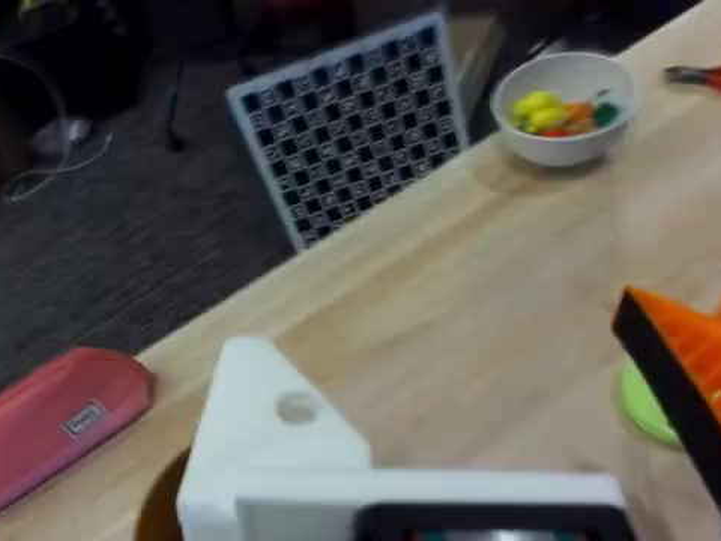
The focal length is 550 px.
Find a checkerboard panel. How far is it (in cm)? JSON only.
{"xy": [346, 128], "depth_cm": 164.6}
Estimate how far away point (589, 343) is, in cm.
49.9
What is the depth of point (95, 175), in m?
2.720
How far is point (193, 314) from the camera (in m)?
2.009
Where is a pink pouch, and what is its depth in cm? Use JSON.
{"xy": [17, 436], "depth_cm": 51.6}
